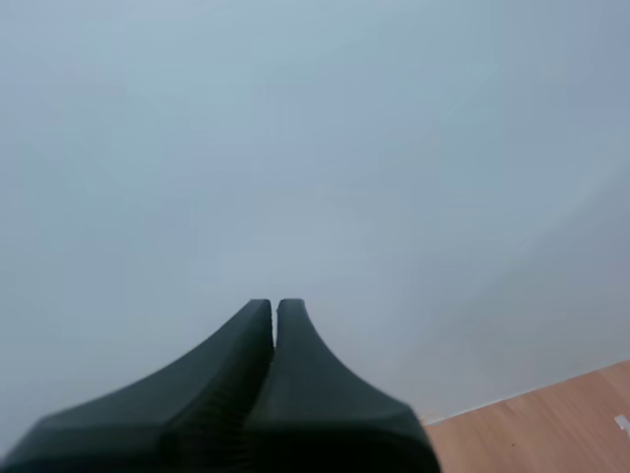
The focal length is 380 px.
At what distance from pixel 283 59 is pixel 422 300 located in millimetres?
246

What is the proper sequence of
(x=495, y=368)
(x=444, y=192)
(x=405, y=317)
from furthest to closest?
(x=495, y=368), (x=405, y=317), (x=444, y=192)

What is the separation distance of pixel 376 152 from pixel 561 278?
0.831 ft

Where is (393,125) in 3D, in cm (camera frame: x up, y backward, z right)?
(7.3, -25.5, 4.7)

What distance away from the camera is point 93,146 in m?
0.227

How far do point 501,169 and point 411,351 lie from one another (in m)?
0.213

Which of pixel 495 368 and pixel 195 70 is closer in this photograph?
pixel 195 70

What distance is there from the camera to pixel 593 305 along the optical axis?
41.6 cm

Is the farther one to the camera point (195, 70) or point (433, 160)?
point (433, 160)

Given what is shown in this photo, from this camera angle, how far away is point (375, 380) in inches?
16.81

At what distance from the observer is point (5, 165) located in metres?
0.223

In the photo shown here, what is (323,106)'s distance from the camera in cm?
24.0

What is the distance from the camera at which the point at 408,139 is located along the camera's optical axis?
0.263 metres

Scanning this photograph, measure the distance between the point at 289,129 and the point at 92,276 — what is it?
7.24 inches

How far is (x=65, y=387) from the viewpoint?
0.348 meters

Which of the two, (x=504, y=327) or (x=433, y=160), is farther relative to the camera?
(x=504, y=327)

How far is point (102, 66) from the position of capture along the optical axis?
0.202m

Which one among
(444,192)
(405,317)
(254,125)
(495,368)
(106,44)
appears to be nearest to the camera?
(106,44)

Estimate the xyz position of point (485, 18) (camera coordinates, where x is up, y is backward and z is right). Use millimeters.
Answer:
(129, -225, 97)

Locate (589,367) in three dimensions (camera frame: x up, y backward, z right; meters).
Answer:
(-0.171, -0.490, 0.346)

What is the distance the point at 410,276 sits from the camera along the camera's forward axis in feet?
1.119

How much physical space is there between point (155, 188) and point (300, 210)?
0.327ft

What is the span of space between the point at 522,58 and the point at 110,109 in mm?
254
